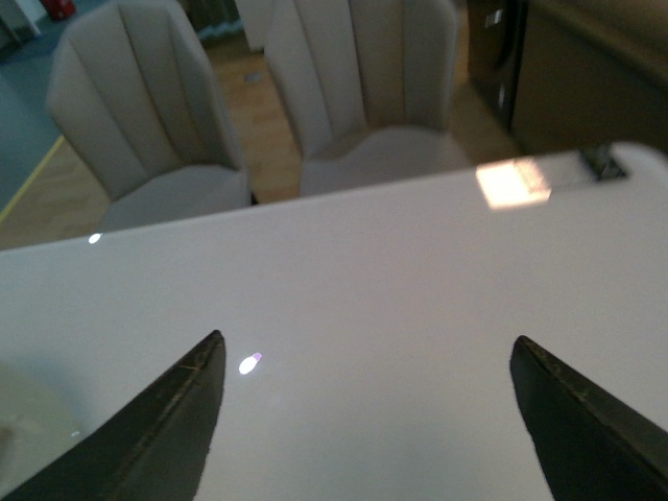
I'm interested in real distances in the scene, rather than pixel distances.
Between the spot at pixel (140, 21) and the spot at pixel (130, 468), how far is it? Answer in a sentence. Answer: The segment joining the spot at pixel (130, 468) and the spot at pixel (140, 21) has a length of 1206 mm.
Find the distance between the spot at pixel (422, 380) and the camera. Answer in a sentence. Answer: The estimated depth of the spot at pixel (422, 380) from the camera is 416 mm.
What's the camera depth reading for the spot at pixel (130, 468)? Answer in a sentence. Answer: In this image, the depth of the spot at pixel (130, 468) is roughly 61 mm.
